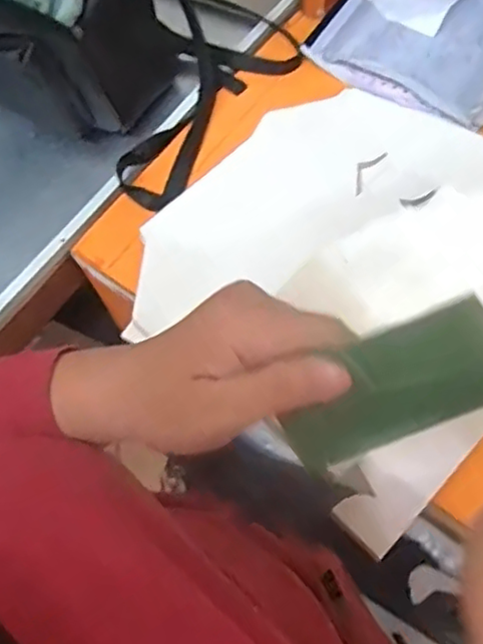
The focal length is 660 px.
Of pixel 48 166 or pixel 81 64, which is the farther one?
pixel 48 166

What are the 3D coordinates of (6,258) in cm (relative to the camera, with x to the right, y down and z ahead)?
(-22.4, -6.3, 64.4)

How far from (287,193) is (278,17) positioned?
253 mm

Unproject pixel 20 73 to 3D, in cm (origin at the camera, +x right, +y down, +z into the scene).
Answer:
(-20.1, -22.9, 60.0)

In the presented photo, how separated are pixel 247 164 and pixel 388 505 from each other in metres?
0.335

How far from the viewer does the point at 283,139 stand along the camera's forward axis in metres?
0.648

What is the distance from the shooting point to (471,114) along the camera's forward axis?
0.633 m

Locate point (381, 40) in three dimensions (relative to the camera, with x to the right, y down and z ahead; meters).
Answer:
(0.145, -0.293, 0.656)

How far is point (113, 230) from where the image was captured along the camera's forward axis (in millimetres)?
643

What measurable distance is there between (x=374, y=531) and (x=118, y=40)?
0.492 m

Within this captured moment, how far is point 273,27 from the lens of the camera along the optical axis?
2.337 ft

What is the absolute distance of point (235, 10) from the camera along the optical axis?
2.376 ft

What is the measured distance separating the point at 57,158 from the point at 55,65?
0.113 meters

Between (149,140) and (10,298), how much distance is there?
209 mm

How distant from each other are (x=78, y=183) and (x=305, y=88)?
0.259m

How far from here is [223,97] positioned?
693mm

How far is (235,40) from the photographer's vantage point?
70.7 cm

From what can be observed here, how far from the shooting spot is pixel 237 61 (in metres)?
0.697

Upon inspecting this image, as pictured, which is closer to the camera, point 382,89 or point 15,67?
point 15,67

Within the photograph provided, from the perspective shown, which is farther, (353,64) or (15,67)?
(353,64)

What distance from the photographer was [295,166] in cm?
63.6
